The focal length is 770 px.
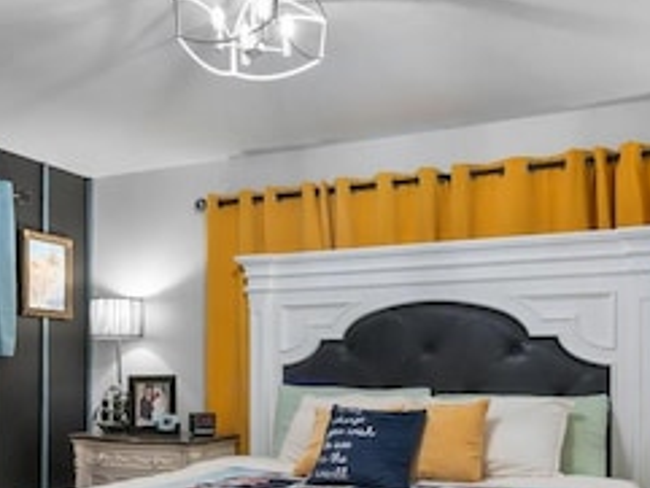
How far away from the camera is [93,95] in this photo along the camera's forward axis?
3.49 m

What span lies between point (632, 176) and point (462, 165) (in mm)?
764

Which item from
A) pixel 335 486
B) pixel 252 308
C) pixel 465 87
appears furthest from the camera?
pixel 252 308

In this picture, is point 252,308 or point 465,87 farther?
point 252,308

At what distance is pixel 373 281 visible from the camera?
3772 mm

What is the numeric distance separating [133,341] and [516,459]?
252 cm

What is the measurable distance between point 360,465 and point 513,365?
1.00 metres

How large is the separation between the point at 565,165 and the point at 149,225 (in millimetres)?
2369

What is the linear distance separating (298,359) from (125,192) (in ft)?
5.33

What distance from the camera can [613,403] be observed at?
3.24 meters

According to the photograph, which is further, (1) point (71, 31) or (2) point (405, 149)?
(2) point (405, 149)

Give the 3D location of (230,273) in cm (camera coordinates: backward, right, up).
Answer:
(-422, -52, -18)

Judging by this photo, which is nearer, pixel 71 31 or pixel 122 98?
pixel 71 31

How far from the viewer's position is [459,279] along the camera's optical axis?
142 inches

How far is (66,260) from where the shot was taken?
4.56 meters

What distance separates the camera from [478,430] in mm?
2966

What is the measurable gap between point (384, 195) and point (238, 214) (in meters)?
0.85

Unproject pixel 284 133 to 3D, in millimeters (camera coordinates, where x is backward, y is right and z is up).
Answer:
(-4001, -209, 532)

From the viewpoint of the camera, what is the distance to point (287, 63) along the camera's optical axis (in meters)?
3.19

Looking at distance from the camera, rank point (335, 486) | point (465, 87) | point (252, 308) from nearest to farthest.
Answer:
point (335, 486)
point (465, 87)
point (252, 308)

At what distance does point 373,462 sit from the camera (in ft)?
9.17

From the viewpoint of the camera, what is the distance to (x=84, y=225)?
4.76 metres

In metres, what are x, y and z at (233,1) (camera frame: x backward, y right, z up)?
(-2.66, -0.30, 0.77)
